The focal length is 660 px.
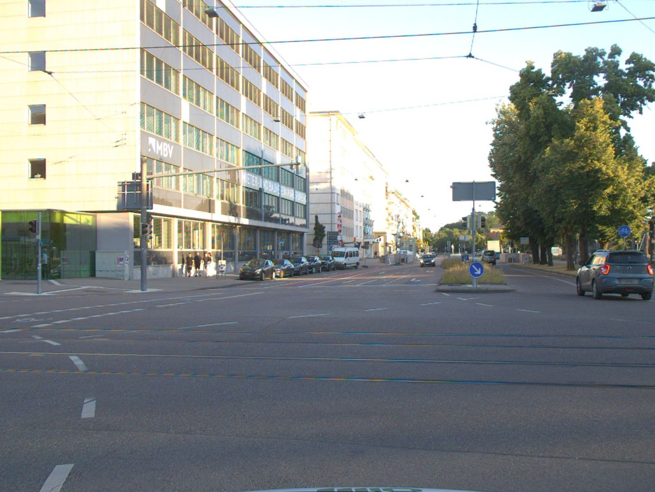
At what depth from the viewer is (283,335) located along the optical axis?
12093 mm

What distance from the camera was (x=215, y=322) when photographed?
47.4ft

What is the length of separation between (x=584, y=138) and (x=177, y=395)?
39.6m

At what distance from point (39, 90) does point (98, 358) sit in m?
38.1

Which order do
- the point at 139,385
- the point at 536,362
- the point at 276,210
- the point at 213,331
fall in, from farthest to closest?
the point at 276,210
the point at 213,331
the point at 536,362
the point at 139,385

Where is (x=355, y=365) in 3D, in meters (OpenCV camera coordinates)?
(0.39, 1.54, 9.00)

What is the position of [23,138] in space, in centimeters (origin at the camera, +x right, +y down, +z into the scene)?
(-1968, -662, 4297)

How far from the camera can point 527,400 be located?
6.65m

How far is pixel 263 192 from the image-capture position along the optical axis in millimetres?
68518

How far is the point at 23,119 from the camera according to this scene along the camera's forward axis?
4291 centimetres

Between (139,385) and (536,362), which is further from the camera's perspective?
(536,362)

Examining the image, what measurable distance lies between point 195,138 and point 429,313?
38.9 metres

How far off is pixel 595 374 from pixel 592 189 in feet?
128

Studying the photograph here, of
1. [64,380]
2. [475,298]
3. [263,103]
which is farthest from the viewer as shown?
[263,103]

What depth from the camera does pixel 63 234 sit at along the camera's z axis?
38.6 meters

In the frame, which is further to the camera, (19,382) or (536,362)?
(536,362)

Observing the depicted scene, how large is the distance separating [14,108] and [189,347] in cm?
3855

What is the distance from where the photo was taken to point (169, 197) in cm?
4636

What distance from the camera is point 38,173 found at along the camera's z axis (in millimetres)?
47934

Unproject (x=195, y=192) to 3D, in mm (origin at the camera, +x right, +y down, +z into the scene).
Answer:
(-10207, -3981, 51333)

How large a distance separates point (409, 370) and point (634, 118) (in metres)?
48.4

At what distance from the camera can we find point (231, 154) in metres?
59.3
